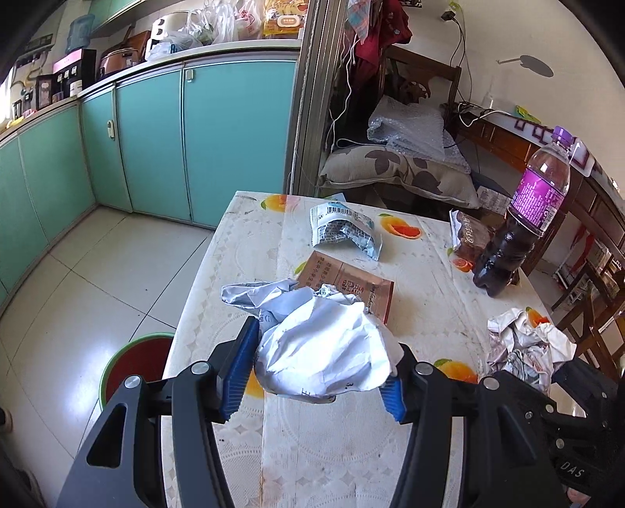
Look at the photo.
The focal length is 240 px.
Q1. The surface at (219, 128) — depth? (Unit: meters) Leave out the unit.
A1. 0.662

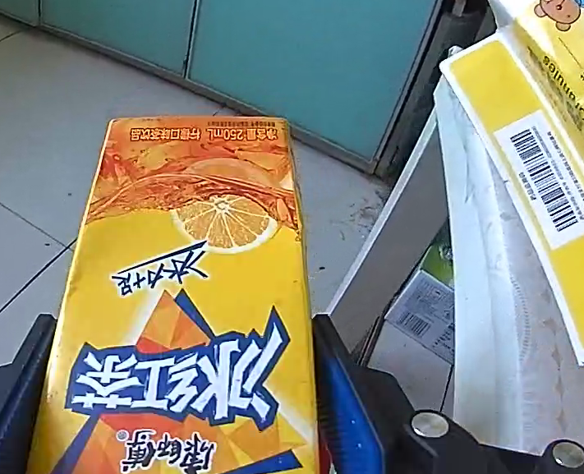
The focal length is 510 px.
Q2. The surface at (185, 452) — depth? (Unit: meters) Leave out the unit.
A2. 0.081

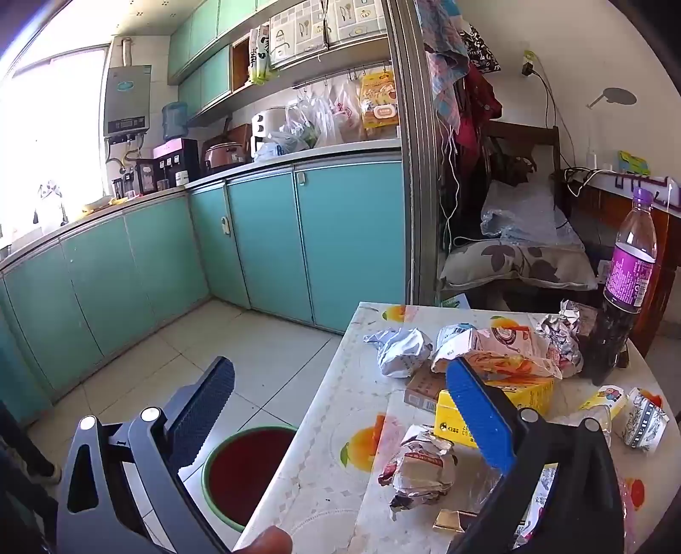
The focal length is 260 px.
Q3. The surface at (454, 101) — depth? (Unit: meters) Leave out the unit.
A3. 0.519

